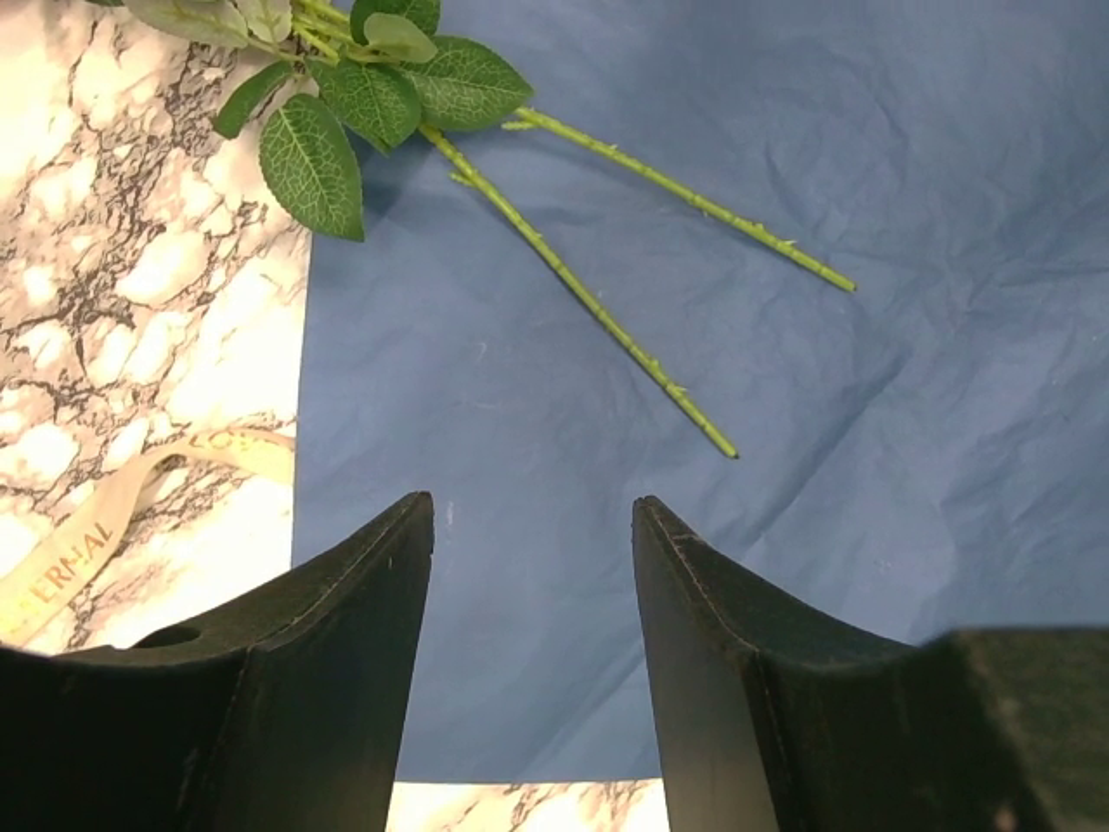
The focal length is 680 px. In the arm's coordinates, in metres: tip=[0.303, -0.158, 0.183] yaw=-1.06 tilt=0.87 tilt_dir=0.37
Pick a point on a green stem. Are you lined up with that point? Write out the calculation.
Green stem: pixel (475, 181)
Where the gripper would land, going straight down: (485, 458)
Gap right in the image ≈ -0.005 m
Gap up in the image ≈ 0.123 m
Image right, in the arm's axes = (cos(yaw), sin(yaw)) = (cos(-1.06), sin(-1.06)) = (0.489, -0.872)
Image up, in the arm's axes = (-sin(yaw), cos(yaw)) = (0.872, 0.489)
Move = gap right · image right + gap up · image up = -0.005 · (0.489, -0.872) + 0.123 · (0.872, 0.489) = (0.105, 0.065) m
Goal = tip + move = (0.303, -0.158) + (0.105, 0.065) = (0.408, -0.093) m
Length of the move = √(0.105² + 0.065²) = 0.123 m
Lined up (within 0.02 m)? 0.123 ≥ 0.02, so no
